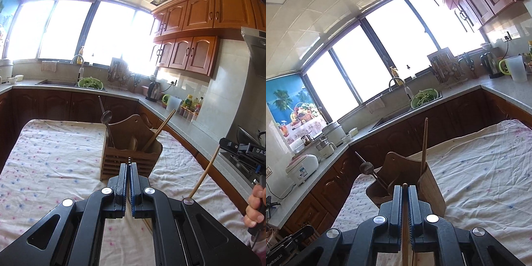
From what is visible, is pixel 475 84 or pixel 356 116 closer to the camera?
pixel 475 84

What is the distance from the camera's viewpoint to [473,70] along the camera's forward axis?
1343 millimetres

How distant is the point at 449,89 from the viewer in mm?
1386

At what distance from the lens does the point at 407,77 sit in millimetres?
1772

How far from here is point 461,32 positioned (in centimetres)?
145.6

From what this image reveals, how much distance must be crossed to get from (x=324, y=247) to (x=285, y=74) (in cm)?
269.9

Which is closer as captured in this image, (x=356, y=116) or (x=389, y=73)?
(x=389, y=73)

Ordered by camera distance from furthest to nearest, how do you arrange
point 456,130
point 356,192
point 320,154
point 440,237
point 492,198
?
point 320,154, point 456,130, point 356,192, point 492,198, point 440,237

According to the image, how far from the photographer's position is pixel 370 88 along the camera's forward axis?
210.4 centimetres

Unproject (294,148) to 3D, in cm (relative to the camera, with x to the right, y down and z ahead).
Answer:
(-128.9, 14.8, 153.3)

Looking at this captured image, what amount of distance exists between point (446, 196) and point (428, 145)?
1.05 metres

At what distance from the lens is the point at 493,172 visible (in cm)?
34.4

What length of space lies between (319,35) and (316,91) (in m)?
0.99

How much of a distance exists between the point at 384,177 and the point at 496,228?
0.29m

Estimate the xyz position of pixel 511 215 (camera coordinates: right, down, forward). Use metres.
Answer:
(0.231, 0.160, 0.210)

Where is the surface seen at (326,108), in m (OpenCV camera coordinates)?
(-1.231, -0.441, 2.368)

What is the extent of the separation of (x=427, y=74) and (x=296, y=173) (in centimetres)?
171.8

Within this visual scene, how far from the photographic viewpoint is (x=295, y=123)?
175.5 cm

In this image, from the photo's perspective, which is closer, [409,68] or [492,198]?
[492,198]

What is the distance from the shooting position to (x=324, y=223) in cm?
94.8

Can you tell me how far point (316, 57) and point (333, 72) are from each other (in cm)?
44.2

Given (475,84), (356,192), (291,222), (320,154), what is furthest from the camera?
(320,154)

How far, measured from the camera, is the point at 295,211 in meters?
0.79
